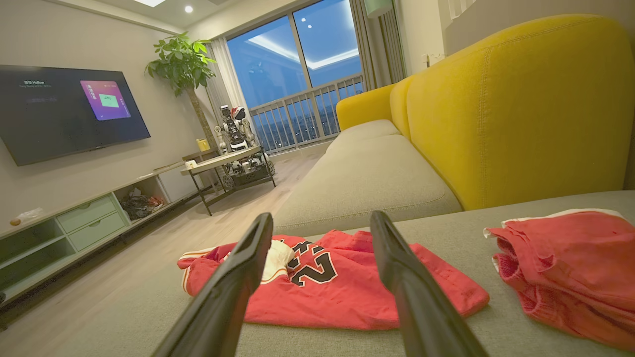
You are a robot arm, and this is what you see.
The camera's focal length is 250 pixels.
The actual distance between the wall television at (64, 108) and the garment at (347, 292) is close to 2.6 m.
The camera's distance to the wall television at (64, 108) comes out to 1.8 m.
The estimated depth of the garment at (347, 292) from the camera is 0.3 m.
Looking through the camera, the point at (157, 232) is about 2.2 m away.
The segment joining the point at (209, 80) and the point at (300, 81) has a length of 1.3 m.
